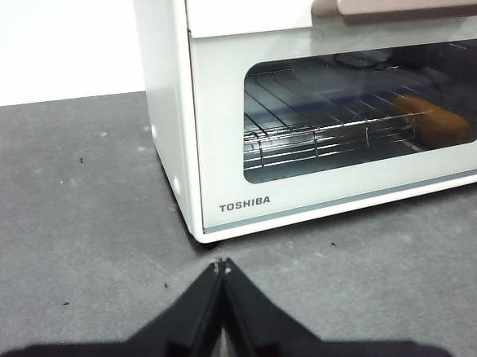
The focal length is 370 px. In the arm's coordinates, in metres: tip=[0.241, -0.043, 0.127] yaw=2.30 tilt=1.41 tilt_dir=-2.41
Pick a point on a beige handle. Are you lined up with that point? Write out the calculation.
Beige handle: at (399, 12)
Going straight down, the gripper lands: below the picture
Error right in the picture ≈ 0.103 m
Error up in the picture ≈ 0.142 m
Picture right, in the arm's axes = (cos(yaw), sin(yaw)) = (cos(2.30), sin(2.30)) = (-0.666, 0.746)
Picture up, in the arm's axes = (-sin(yaw), cos(yaw)) = (-0.746, -0.666)
Move = error right × picture right + error up × picture up = 0.103 × (-0.666, 0.746) + 0.142 × (-0.746, -0.666) = (-0.175, -0.018) m
Goal = tip + move = (0.241, -0.043) + (-0.175, -0.018) = (0.066, -0.061) m
Length of the move = √((-0.175)² + (-0.018)²) = 0.176 m
Lined up (within 0.02 m)? 0.176 ≥ 0.02, so no
